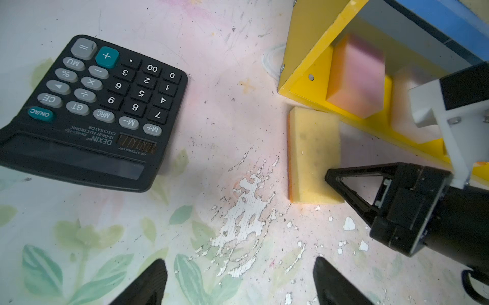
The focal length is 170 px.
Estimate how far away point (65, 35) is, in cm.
18.7
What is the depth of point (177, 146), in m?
0.197
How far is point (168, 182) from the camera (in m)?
0.188
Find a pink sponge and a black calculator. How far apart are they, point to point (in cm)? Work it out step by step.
Pink sponge: pixel (356, 76), depth ≈ 23.5 cm
Black calculator: pixel (92, 105), depth ≈ 16.1 cm
Difference across the image ≈ 30.5 cm
Depth difference = 23.5 − 16.1 = 7.4 cm
Distance = √(difference across the image² + depth difference²) = √(30.5² + 7.4²) = 31.4 cm
